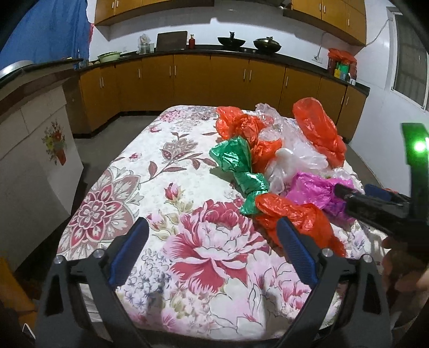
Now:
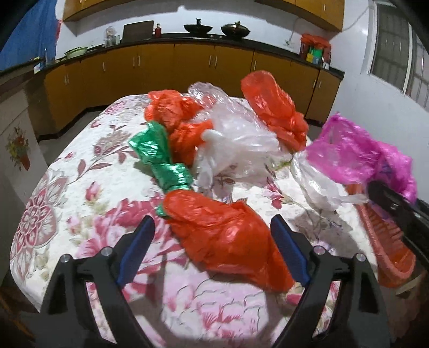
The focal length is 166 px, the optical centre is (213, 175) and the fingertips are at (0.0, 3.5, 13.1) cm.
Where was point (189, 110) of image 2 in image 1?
[258, 129]
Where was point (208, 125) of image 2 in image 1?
[280, 144]
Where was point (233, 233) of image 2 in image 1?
[310, 223]
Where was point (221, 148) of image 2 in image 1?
[292, 164]
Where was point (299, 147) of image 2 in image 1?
[338, 164]
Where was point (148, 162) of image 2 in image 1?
[229, 170]
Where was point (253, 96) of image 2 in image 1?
[303, 119]
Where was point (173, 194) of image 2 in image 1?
[264, 196]
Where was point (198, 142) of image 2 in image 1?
[270, 157]
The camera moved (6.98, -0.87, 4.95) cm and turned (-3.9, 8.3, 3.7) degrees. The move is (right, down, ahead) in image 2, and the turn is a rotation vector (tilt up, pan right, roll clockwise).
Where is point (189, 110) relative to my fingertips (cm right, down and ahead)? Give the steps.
Match in image 1: (258, 129)
Lens distortion: too large to triangulate
Depth ≈ 24.9 cm
Right of the camera ≈ -3.9 cm
Down from the camera ≈ -10.3 cm
From the fingertips = (right, down, depth) − fingertips = (-3.9, -10.3, 24.9) − (0.0, 3.5, 13.1) = (-3.9, -13.8, 11.8) cm
Between the fingers? no
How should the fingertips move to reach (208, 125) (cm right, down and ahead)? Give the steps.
Match in image 1: (280, 144)
Lens distortion: too large to triangulate
Depth ≈ 18.6 cm
Right of the camera = (x − centre x) × depth ÷ focal length = (208 − 213) × 18.6 ÷ 166 = -0.6 cm
Down from the camera = (y − centre y) × depth ÷ focal length = (125 − 175) × 18.6 ÷ 166 = -5.6 cm
From the fingertips = (right, down, depth) − fingertips = (-0.6, -5.6, 18.6) − (0.0, 3.5, 13.1) = (-0.6, -9.1, 5.5) cm
Between the fingers? no
